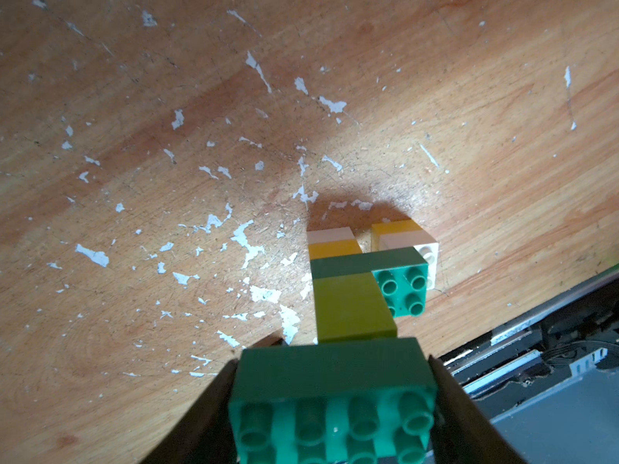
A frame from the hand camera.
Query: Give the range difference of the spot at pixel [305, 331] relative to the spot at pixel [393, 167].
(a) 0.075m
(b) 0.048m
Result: b
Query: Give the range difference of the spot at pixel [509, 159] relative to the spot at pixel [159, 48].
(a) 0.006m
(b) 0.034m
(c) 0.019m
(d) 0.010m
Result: b
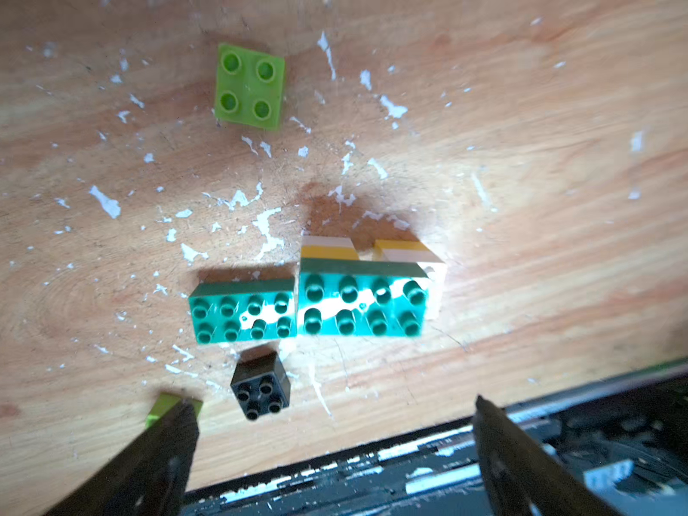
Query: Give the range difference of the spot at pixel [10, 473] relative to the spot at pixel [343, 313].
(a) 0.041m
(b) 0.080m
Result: b
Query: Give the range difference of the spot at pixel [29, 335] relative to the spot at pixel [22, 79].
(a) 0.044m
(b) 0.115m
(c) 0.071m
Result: a
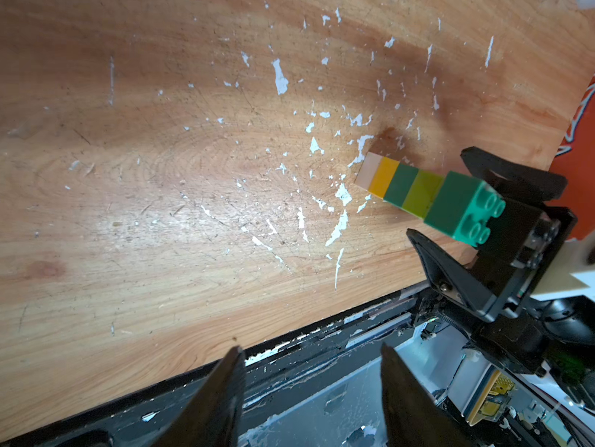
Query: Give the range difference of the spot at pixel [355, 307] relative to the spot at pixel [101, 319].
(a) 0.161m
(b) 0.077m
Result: a
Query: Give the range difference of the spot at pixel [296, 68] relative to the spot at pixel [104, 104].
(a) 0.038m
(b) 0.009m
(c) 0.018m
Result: a
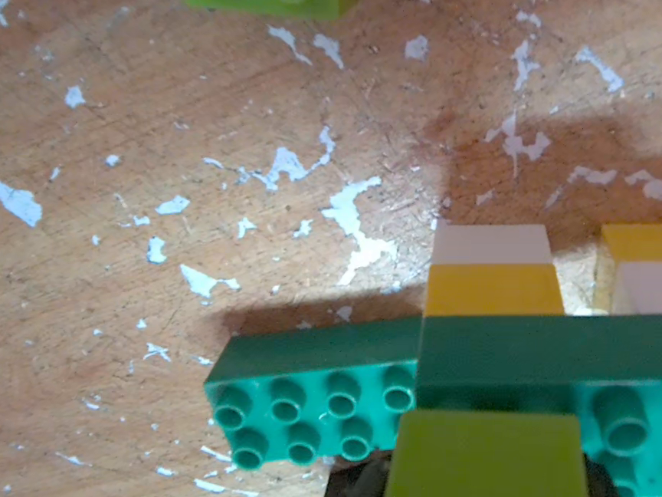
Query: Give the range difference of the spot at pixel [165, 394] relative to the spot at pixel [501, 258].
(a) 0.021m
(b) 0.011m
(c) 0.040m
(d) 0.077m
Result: d
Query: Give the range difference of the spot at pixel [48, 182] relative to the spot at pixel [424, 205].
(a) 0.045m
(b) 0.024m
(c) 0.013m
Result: b
